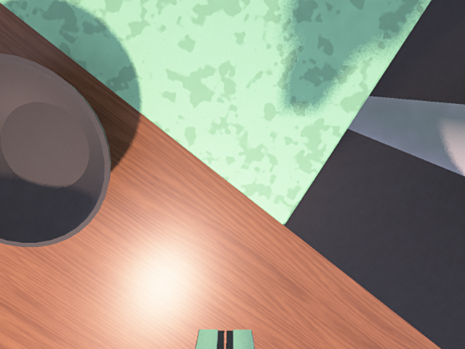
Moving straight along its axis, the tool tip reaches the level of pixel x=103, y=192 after 2.9 inches.
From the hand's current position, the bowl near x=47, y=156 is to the left.
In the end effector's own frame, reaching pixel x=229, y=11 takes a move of 0.1 inches right, 5.4 inches up and 4.4 inches forward.
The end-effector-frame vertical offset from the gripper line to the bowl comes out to 1.9 inches up.
